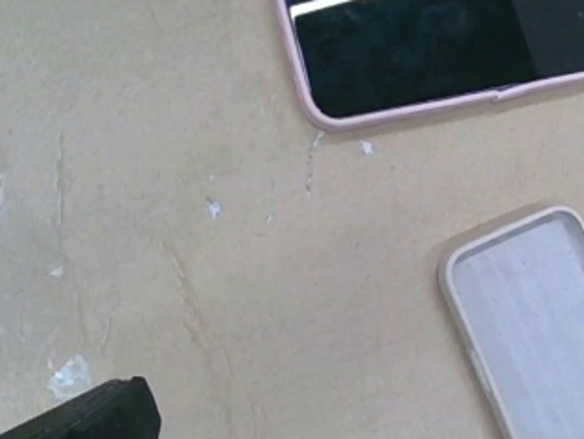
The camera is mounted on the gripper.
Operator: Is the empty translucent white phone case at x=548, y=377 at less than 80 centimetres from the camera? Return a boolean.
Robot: True
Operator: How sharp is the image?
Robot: Slightly soft and grainy.
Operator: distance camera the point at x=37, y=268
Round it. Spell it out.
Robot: Thirty-two centimetres
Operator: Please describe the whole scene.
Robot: A phone with a dark screen in a pinkish case and an empty, pale phone case lie on a worn beige surface. The surface has scuffs and small whitish flecks. A black gripper part pokes in at the bottom left corner.
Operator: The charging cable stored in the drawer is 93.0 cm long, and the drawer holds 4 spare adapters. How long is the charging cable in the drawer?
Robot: The charging cable is 93.0 cm long.
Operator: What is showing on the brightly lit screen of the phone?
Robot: Nothing; the screen is dark.
